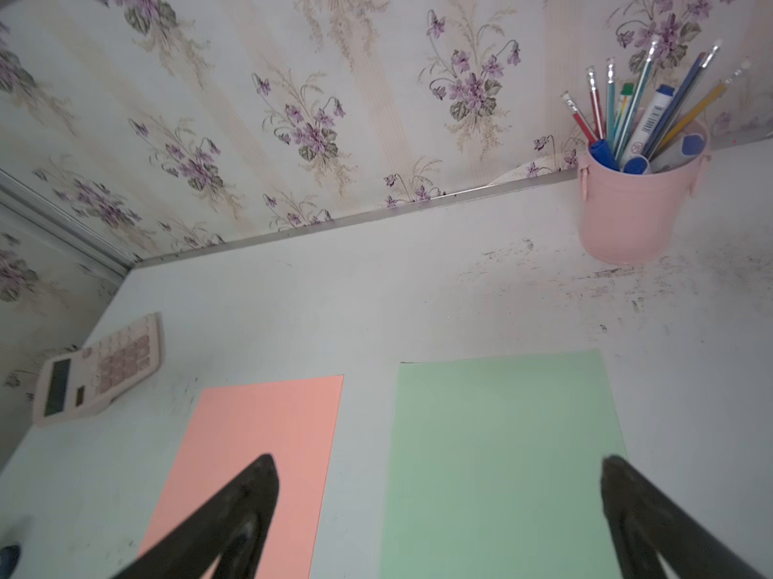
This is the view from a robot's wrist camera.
Operator: Should the TCP slide left or right to align with the pen cup at [628, 215]?
Robot: right
Operator: how far forward must the claw go to be level with the pen cup at [628, 215]
(Unit: cm) No need to be exact.
Robot: 25
